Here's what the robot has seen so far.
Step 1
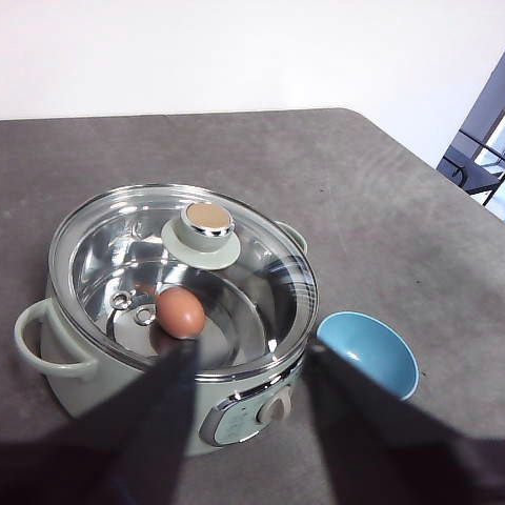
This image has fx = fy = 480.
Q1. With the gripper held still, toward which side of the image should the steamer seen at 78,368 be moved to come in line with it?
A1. right

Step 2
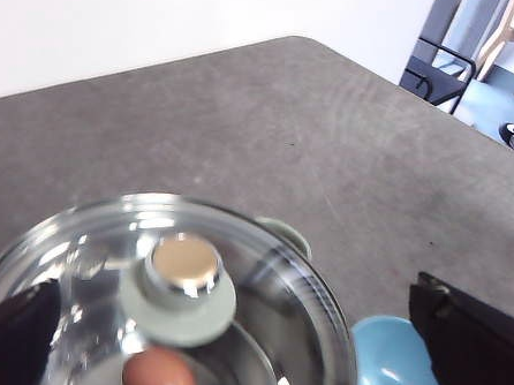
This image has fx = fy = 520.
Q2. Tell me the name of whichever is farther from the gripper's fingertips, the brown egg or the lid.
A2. brown egg

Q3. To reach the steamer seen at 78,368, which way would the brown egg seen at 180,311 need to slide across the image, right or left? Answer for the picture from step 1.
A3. left

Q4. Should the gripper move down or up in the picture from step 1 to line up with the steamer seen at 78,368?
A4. down

